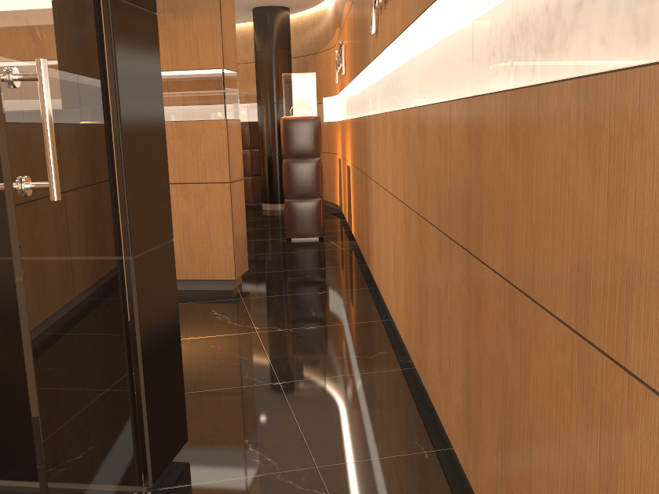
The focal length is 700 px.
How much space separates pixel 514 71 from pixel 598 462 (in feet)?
3.26

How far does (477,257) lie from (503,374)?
433mm

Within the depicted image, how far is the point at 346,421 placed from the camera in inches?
129

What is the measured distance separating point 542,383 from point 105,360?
1.32 metres

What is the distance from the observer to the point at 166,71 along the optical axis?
5742mm

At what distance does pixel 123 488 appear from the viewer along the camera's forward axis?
7.63 ft

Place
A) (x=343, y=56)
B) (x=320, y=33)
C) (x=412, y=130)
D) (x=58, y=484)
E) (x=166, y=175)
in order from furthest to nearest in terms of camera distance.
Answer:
1. (x=320, y=33)
2. (x=343, y=56)
3. (x=412, y=130)
4. (x=166, y=175)
5. (x=58, y=484)

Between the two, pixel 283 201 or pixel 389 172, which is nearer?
pixel 389 172

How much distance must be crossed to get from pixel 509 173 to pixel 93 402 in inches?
53.4

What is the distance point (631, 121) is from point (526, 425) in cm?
91

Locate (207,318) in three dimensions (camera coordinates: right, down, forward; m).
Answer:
(-0.90, 0.53, 5.15)

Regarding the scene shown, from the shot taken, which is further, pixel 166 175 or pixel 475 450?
pixel 166 175

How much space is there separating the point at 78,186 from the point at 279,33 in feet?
32.8

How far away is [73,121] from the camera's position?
1.97 m

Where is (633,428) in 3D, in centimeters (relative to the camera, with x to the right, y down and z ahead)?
(52, 31, 119)

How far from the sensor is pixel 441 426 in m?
3.18

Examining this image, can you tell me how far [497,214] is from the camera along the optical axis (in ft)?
6.55

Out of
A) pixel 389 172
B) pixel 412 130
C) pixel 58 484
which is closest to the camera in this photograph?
pixel 58 484

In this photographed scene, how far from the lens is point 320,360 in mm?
4148

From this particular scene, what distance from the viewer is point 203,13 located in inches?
221

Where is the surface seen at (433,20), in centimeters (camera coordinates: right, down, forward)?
(43, -94, 289)

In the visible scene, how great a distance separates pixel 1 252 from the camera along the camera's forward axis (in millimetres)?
2526

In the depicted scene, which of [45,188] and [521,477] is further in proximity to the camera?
[521,477]
